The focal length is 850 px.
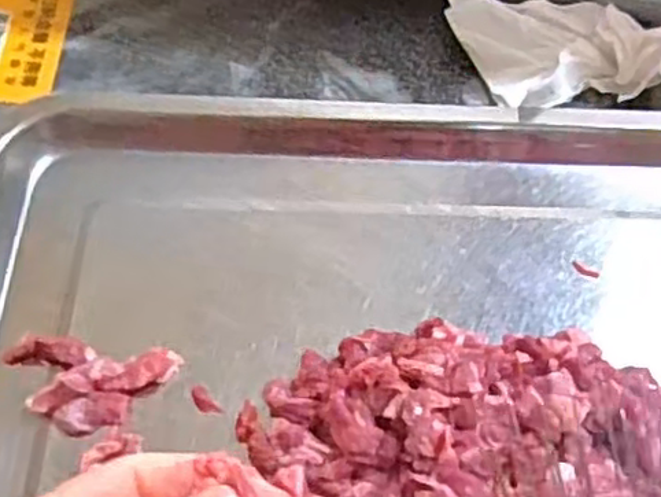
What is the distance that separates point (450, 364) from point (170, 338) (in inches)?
4.65

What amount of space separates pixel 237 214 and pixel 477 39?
0.155m

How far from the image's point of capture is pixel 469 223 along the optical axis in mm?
391

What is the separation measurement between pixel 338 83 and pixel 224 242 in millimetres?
108

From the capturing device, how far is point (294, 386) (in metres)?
0.340

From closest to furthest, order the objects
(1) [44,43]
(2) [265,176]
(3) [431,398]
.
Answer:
1. (3) [431,398]
2. (2) [265,176]
3. (1) [44,43]

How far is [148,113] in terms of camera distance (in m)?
0.396

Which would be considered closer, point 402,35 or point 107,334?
point 107,334

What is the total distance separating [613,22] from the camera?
43.4 cm

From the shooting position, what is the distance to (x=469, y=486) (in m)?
0.301

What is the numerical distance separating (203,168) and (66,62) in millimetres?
104

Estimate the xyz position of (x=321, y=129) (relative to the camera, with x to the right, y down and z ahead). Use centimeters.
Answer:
(-0.3, -5.5, 40.0)

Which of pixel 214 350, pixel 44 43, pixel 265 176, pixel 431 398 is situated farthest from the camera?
pixel 44 43

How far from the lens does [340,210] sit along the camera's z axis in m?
0.388

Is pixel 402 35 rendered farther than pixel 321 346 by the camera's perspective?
Yes

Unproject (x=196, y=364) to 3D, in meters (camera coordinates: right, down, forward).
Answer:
(-0.053, 0.047, 0.352)

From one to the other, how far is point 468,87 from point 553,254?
0.339ft

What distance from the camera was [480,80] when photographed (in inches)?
17.05

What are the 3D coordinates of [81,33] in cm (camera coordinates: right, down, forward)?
(-12.5, -10.9, 45.4)

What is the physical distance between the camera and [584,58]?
1.383 feet

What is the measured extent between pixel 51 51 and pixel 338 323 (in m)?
0.210

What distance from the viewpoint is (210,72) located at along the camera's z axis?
437mm

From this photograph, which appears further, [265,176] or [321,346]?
[265,176]
